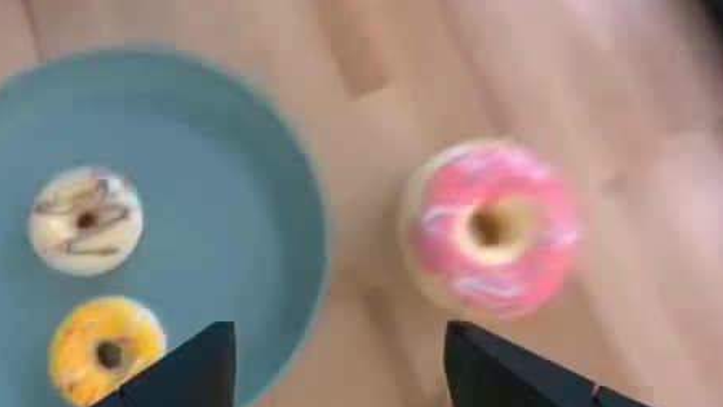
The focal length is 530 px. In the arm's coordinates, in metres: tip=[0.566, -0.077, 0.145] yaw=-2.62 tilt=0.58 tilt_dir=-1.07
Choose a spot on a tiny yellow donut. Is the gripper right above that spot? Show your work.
Tiny yellow donut: at (108, 349)
Spot straight below the gripper: (322, 368)
Gap right in the image ≈ -0.091 m
Gap up in the image ≈ 0.006 m
Image right, in the arm's axes = (cos(yaw), sin(yaw)) = (cos(-2.62), sin(-2.62)) = (-0.867, -0.498)
Image up, in the arm's axes = (-sin(yaw), cos(yaw)) = (0.498, -0.867)
Move = gap right × image right + gap up × image up = -0.091 × (-0.867, -0.498) + 0.006 × (0.498, -0.867) = (0.082, 0.040) m
New position = tip + move = (0.566, -0.077) + (0.082, 0.040) = (0.648, -0.037) m
Length of the move = √(0.082² + 0.040²) = 0.091 m
Lined up (within 0.02 m)? 0.091 ≥ 0.02, so no
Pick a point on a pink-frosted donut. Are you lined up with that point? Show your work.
Pink-frosted donut: at (489, 228)
Spot straight below the gripper: (322, 368)
Gap right in the image ≈ 0.078 m
Gap up in the image ≈ 0.063 m
Image right, in the arm's axes = (cos(yaw), sin(yaw)) = (cos(-2.62), sin(-2.62)) = (-0.867, -0.498)
Image up, in the arm's axes = (-sin(yaw), cos(yaw)) = (0.498, -0.867)
Move = gap right × image right + gap up × image up = 0.078 × (-0.867, -0.498) + 0.063 × (0.498, -0.867) = (-0.036, -0.093) m
New position = tip + move = (0.566, -0.077) + (-0.036, -0.093) = (0.530, -0.170) m
Length of the move = √((-0.036)² + (-0.093)²) = 0.100 m
Lined up (within 0.02 m)? 0.100 ≥ 0.02, so no
